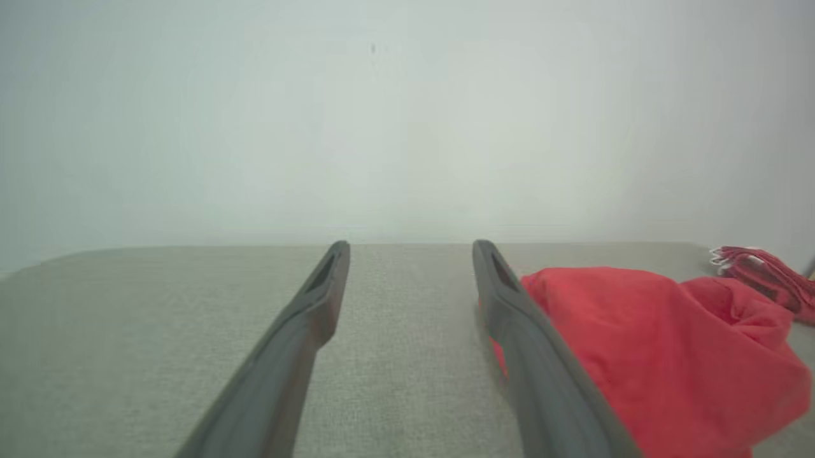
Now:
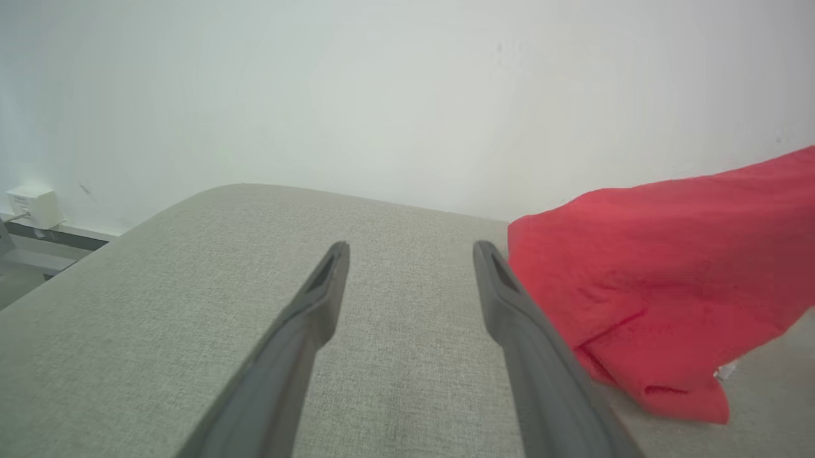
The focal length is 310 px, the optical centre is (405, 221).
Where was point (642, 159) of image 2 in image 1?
[542, 152]
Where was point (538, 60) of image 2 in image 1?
[421, 56]
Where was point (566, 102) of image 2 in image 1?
[458, 100]
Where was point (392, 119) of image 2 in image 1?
[264, 139]
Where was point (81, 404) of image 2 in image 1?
out of view
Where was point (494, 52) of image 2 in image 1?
[371, 50]
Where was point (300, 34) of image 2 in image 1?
[120, 43]
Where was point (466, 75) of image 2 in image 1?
[343, 79]
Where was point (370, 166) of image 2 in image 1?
[249, 197]
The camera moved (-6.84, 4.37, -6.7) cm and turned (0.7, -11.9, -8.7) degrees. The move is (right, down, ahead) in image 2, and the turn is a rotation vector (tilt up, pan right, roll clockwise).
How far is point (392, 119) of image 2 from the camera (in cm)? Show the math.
In image 1: (264, 139)
Lens distortion: small
Without the rotation = (264, 139) rotated by (-0.7, 11.9, 8.7) degrees = (348, 134)
Shift in x = 348 - 392 = -44 px
Pixels from centre = 348 - 405 = -57 px
Depth = (focal length * move right - pixels from centre * move ahead) / shift = (310 * (-6.84) - (-57) * (-6.7)) / (-44) = (-2120.4 - 381.9) / (-44) = -2502.3 / (-44) = 56.9 cm
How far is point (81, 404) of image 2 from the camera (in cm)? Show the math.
In image 1: out of view, so can't triangulate
Estimated depth: about 16.5 cm
